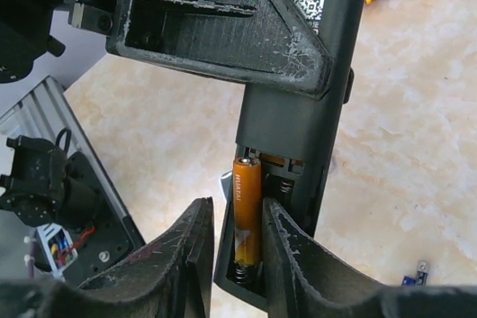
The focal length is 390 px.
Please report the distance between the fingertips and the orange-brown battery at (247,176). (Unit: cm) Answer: 1.8 centimeters.
